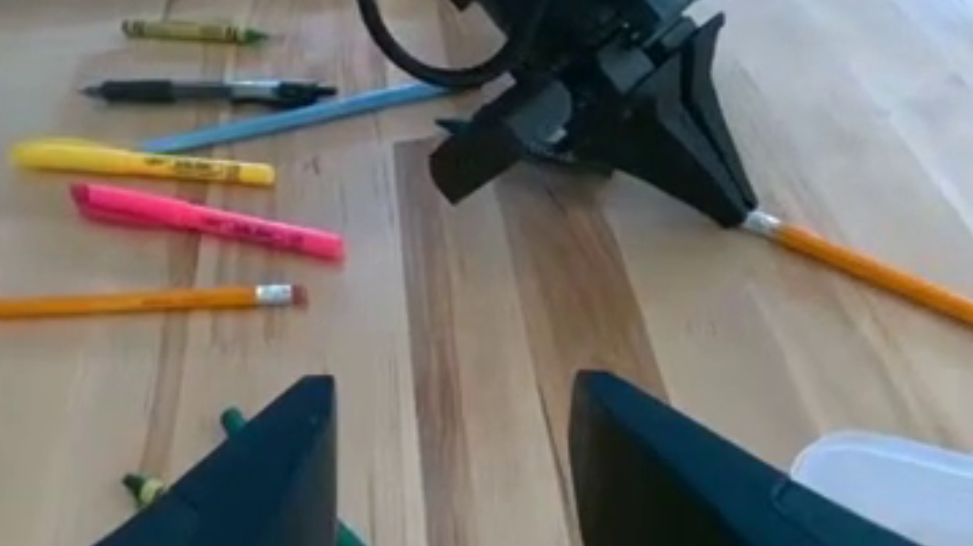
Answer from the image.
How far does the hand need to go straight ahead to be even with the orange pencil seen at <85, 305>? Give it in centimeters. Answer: ~24.0 cm
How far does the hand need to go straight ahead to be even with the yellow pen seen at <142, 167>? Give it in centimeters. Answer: ~31.6 cm
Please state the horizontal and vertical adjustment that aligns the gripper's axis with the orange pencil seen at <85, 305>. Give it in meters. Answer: left 0.129 m, down 0.091 m
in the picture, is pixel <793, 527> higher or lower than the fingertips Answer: lower
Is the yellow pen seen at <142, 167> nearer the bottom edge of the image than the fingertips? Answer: no
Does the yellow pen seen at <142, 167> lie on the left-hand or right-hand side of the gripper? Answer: left
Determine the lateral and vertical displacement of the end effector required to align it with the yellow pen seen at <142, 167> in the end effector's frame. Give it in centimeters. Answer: left 12.0 cm, down 5.2 cm
